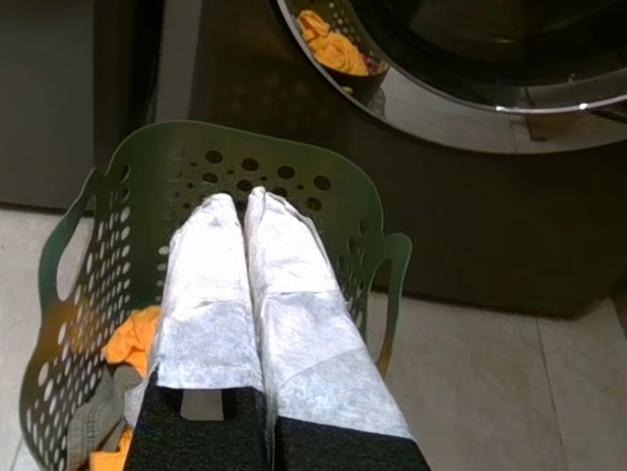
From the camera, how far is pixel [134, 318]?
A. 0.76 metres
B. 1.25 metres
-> A. 0.76 metres
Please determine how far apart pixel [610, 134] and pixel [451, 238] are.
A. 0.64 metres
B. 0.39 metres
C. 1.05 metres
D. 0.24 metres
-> D. 0.24 metres
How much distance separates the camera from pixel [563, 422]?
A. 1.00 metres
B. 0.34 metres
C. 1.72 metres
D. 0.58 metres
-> A. 1.00 metres
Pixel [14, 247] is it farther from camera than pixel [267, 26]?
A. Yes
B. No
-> A. Yes
